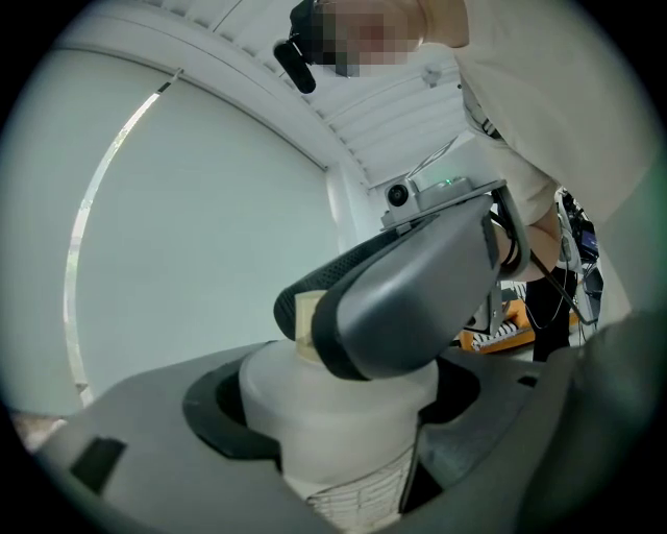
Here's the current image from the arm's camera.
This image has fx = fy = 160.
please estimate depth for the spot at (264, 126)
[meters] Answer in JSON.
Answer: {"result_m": 1.10}
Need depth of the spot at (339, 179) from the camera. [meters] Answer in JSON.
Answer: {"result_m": 1.70}
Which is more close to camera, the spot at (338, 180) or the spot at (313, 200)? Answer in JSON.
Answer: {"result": "spot at (313, 200)"}
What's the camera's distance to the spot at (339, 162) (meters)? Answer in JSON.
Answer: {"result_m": 1.84}
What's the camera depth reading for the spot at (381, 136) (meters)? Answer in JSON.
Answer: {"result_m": 1.79}
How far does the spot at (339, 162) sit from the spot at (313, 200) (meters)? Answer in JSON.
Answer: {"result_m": 0.87}
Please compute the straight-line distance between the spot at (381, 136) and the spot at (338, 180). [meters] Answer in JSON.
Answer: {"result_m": 1.03}
